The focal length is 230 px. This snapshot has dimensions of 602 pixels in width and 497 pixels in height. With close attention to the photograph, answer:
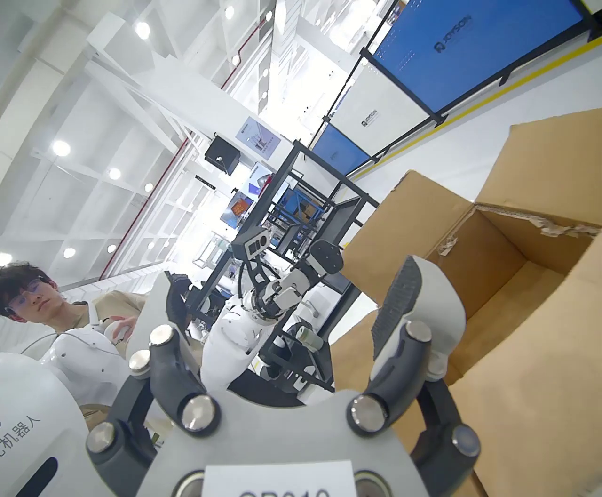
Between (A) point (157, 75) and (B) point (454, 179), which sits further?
(A) point (157, 75)

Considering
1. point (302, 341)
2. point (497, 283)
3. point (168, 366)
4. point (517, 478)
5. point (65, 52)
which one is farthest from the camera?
point (65, 52)

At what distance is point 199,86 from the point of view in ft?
11.765

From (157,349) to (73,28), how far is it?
5.774 meters

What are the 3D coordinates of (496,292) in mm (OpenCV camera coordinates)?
(365, 78, 386)

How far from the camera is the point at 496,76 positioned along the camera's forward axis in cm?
172.4

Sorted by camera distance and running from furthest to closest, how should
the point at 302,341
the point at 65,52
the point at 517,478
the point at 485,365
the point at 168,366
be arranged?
the point at 65,52
the point at 302,341
the point at 485,365
the point at 517,478
the point at 168,366

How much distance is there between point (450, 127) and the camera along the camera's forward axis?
2157 millimetres

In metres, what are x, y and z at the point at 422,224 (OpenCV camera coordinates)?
(0.230, -0.042, 0.394)

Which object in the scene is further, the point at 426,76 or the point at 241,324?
the point at 426,76

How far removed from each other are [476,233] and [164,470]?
0.454m

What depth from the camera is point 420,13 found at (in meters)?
1.603

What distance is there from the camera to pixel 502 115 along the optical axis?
1564 millimetres

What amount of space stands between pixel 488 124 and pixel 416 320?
240.8 centimetres

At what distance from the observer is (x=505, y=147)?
309 mm

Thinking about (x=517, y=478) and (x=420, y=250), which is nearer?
(x=517, y=478)

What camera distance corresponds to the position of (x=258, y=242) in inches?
14.88

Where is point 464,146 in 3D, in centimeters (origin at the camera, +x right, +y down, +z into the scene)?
(143.4, -85.2, 178.9)

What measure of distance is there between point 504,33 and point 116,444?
8.882 ft

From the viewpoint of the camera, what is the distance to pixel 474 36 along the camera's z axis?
1558 millimetres

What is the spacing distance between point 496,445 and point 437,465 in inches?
7.59

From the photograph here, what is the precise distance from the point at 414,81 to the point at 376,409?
2.977 m

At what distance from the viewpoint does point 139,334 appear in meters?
0.085
